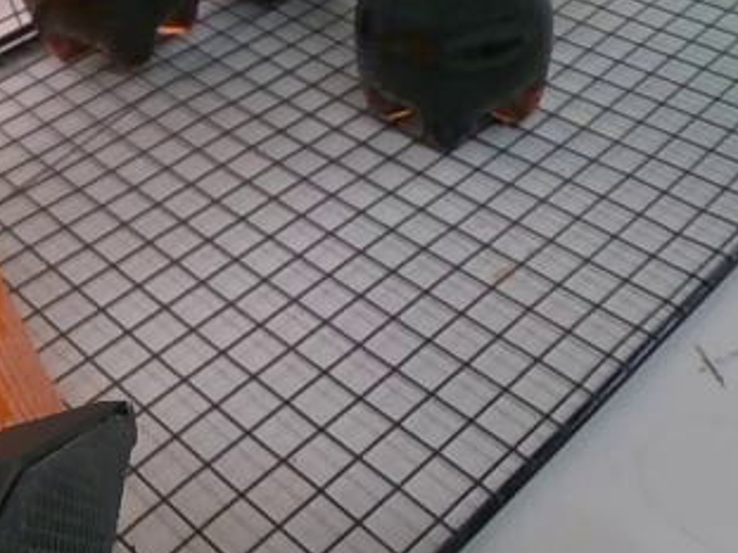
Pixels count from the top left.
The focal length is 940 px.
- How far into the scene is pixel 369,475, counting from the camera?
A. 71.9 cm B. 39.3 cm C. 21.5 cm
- C.
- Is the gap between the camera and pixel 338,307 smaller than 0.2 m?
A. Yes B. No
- B.
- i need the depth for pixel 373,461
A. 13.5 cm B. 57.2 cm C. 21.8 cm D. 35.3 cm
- C.
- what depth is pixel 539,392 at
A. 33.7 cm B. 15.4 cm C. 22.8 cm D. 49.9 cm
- C.
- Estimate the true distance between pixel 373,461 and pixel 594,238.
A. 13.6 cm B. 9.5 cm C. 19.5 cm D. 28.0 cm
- B.
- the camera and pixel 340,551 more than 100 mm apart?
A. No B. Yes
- B.
